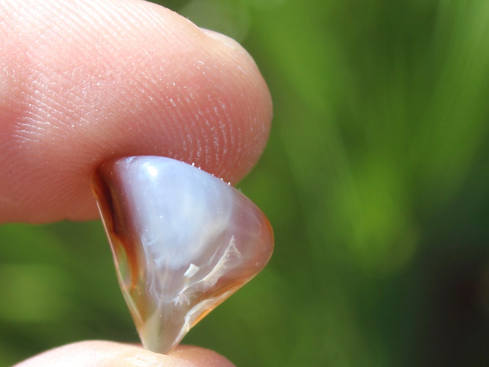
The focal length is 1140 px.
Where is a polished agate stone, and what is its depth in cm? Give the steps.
Pixel: (177, 242)
Edges: (142, 155), (206, 313)
Apparent size = √((206 - 142)² + (313 - 155)²) = 170 px
Actual size ≈ 1.3 cm
Depth = focal length · actual size / apparent size = 1140 · 1.3 / 170 = 8.7 cm
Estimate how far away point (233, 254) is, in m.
0.083
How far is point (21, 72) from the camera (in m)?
0.094
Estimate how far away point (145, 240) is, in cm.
8.4
